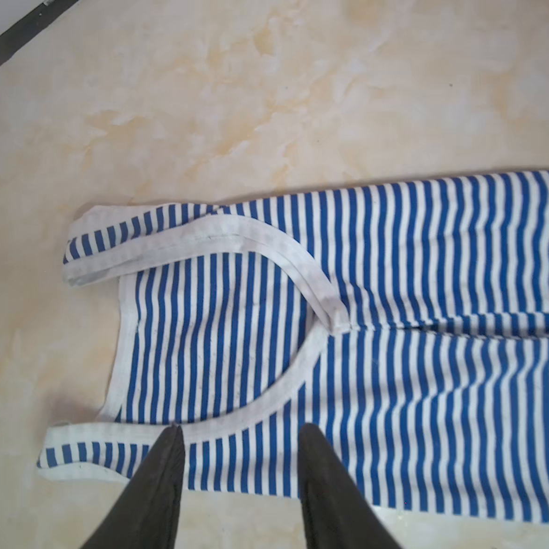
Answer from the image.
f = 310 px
[request] Is the tool tip left of the striped cloth near column 454, row 319?
[reply] yes
